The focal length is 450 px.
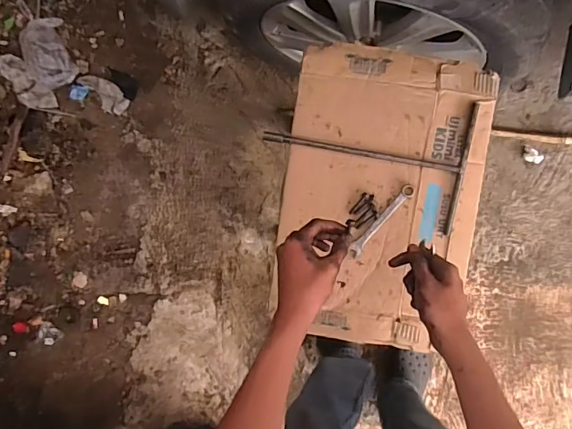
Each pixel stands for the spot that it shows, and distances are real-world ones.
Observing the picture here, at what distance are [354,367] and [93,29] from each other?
40.27 inches

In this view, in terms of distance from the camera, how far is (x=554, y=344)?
3.657 feet

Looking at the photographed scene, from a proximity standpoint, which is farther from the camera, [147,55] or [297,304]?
[147,55]

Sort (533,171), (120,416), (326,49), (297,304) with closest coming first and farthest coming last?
1. (297,304)
2. (326,49)
3. (533,171)
4. (120,416)

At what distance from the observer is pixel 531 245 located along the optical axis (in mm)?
1103

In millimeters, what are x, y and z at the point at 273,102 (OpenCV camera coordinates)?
(-32, -279, 1109)

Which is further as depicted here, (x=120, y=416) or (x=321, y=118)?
(x=120, y=416)

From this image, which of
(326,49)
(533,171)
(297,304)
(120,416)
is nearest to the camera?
(297,304)

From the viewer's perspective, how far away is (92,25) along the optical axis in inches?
42.99

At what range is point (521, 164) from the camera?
108.2cm

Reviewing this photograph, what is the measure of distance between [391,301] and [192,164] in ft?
2.142

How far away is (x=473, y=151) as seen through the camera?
2.115ft

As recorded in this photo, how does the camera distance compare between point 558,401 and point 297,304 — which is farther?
point 558,401

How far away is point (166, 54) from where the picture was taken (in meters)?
1.099

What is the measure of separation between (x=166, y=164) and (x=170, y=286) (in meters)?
0.317

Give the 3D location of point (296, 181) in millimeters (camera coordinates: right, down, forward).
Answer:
(16, -50, 676)

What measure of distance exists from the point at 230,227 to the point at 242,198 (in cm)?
8.2

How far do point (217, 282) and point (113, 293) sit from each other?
0.894 feet

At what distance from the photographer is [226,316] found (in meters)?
1.181

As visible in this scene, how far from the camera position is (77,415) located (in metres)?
1.224

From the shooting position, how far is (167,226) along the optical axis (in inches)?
45.19

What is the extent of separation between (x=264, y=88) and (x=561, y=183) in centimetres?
76.1

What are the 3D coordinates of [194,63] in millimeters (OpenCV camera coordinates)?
(-227, -373, 1104)
